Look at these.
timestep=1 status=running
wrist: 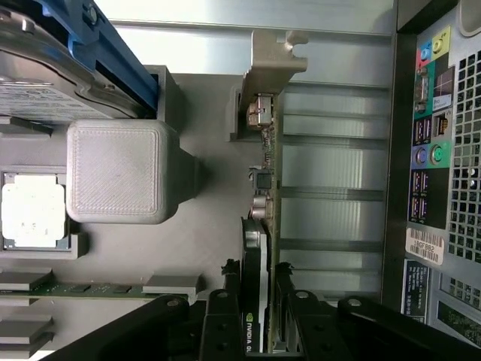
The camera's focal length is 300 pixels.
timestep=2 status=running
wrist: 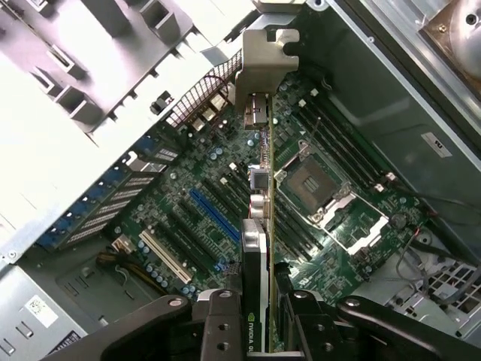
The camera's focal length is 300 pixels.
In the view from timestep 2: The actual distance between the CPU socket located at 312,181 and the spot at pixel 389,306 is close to 20.4 cm.
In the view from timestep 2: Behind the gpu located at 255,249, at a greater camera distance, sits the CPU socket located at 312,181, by 24.5 cm.
